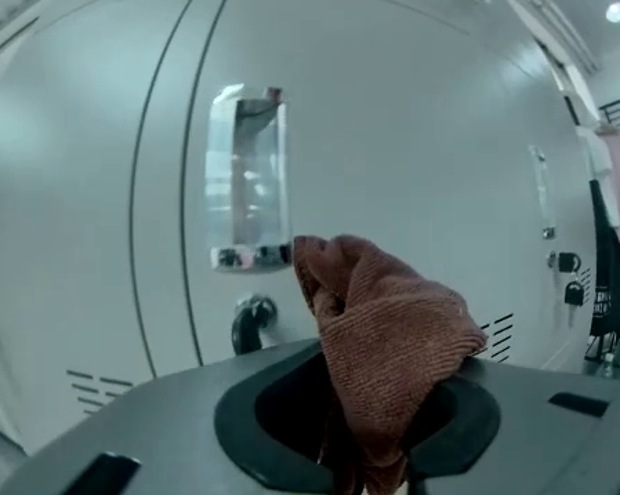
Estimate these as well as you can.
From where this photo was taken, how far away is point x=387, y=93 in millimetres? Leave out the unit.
115
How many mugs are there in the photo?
None
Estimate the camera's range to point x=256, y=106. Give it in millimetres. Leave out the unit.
106
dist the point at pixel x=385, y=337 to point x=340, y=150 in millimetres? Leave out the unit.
99
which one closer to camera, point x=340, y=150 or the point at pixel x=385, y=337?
point at pixel x=385, y=337
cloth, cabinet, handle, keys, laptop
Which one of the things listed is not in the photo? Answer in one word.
Laptop
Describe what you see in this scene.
A gripper holds a crumpled reddish-brown cloth in front of a light-coloured metal cabinet. The cabinet has shiny recessed handles, vent slots and keys hanging from a lock on the right. Part of a room with a bright light is visible at the far right.
